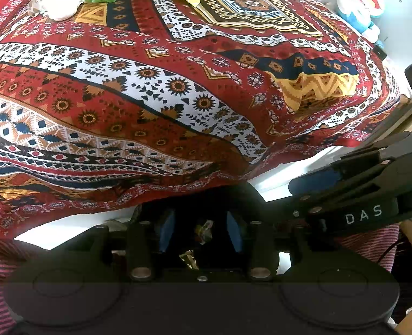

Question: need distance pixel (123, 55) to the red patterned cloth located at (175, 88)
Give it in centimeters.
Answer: 5.4 cm

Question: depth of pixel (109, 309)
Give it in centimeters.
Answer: 4.0 cm

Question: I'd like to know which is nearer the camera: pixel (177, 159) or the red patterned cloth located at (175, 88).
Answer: the red patterned cloth located at (175, 88)

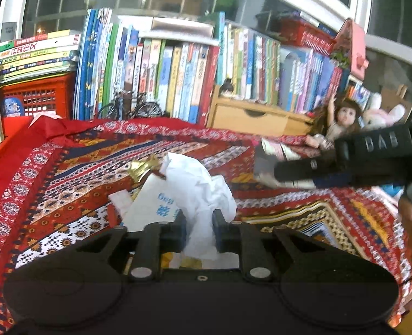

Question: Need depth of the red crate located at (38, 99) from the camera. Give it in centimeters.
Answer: 34.2 cm

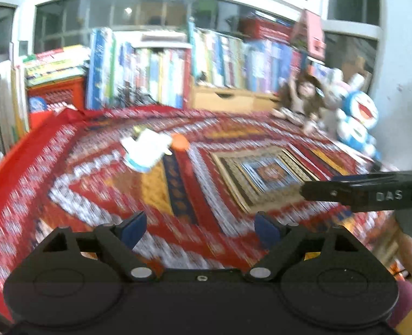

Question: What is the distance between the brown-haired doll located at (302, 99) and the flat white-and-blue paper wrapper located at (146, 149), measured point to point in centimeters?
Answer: 65.1 cm

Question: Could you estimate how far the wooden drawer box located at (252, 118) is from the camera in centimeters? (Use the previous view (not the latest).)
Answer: 55.5 cm

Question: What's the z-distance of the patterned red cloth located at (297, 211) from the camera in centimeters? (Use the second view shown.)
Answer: 33.4 cm

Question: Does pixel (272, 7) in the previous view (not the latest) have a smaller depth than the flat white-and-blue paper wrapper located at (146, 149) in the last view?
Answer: no

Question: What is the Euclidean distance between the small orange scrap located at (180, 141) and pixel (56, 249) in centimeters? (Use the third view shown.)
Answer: 39.1 cm

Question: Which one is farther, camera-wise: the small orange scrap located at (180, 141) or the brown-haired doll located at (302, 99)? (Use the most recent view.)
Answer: the brown-haired doll

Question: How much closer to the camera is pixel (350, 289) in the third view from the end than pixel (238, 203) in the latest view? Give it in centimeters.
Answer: 27.3 cm

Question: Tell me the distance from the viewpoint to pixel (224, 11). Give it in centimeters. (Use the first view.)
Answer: 20.4 cm

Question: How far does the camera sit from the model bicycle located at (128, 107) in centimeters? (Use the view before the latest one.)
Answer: 47.5 cm

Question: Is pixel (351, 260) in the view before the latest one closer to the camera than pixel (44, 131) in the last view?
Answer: yes

